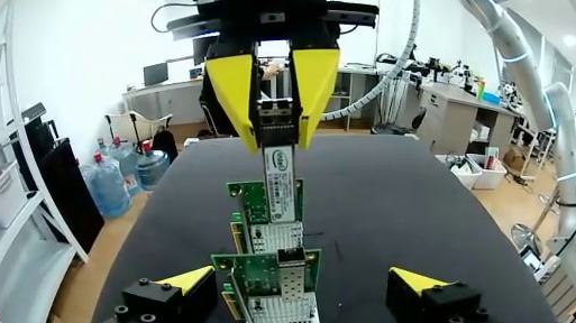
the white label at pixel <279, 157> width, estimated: 15 mm
